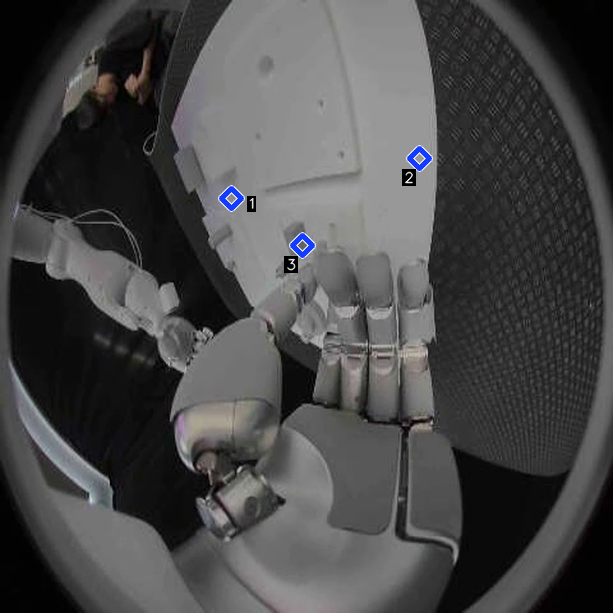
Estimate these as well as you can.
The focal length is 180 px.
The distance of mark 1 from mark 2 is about 22.9 centimeters.
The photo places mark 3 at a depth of 16.0 centimeters.
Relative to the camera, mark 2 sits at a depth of 7.6 centimeters.
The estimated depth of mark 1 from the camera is 21.5 centimeters.
